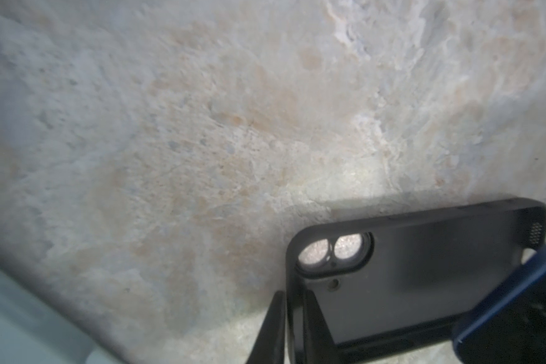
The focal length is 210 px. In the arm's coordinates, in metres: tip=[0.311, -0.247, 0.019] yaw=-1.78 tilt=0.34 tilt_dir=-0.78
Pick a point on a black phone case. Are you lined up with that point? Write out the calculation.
Black phone case: at (436, 258)
Where the gripper would land: (291, 301)
Error right in the image ≈ 0.081 m
Error up in the image ≈ 0.009 m
Image right, in the arm's axes = (cos(yaw), sin(yaw)) = (cos(-1.78), sin(-1.78)) = (-0.208, -0.978)
Image up, in the arm's axes = (-sin(yaw), cos(yaw)) = (0.978, -0.208)
Move = error right · image right + error up · image up = 0.081 · (-0.208, -0.978) + 0.009 · (0.978, -0.208) = (-0.008, -0.081) m
Goal = tip + move = (0.311, -0.247) + (-0.008, -0.081) = (0.303, -0.328) m
Length of the move = √((-0.008)² + (-0.081)²) = 0.081 m
Lined up (within 0.02 m)? 0.081 ≥ 0.02, so no
